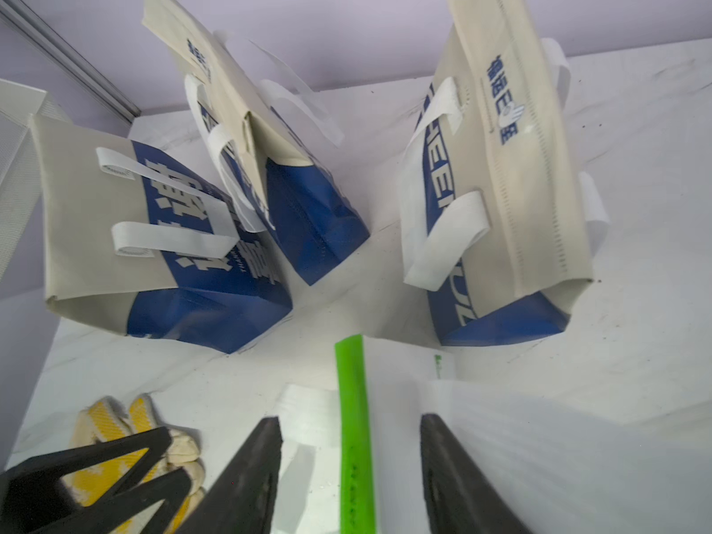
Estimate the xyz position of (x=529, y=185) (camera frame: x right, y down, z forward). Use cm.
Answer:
(8.0, -3.5, 14.0)

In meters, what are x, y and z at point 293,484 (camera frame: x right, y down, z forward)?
(-0.076, 0.244, 0.364)

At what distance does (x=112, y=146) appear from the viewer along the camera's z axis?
296 millimetres

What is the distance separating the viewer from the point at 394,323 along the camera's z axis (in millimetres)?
393

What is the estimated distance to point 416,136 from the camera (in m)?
0.238

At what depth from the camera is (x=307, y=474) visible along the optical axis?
0.363 metres

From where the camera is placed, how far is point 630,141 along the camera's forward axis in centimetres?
39.3

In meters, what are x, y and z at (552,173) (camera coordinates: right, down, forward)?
(0.084, -0.038, 0.130)

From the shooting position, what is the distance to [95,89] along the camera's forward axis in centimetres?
59.5

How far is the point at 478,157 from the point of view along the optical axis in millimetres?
183

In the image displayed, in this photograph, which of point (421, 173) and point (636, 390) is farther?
point (636, 390)

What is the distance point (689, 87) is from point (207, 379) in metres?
0.746

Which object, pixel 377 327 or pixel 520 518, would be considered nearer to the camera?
pixel 520 518

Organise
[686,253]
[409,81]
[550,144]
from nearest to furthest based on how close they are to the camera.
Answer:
1. [550,144]
2. [686,253]
3. [409,81]

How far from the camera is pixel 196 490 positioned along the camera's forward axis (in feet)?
1.236

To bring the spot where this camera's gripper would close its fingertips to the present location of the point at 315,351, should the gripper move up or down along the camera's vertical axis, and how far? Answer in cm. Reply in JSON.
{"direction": "down", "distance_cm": 5.7}

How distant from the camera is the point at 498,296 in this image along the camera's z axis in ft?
0.539

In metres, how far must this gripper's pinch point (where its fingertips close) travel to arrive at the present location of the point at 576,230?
0.110

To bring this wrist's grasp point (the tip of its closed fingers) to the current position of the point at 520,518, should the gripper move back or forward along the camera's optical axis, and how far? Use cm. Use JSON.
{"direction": "back", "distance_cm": 3.1}

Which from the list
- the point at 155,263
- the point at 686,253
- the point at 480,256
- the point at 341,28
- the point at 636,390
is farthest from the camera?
the point at 341,28

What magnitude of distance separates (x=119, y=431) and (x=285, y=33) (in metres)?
0.617

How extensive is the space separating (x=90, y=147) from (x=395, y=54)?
443 mm

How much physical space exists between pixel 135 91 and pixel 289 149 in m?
0.634

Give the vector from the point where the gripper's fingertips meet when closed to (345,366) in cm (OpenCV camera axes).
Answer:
(-0.3, -0.9, 3.4)

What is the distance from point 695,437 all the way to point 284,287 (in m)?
0.472

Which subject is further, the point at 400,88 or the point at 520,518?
the point at 400,88

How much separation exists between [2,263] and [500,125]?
59.5cm
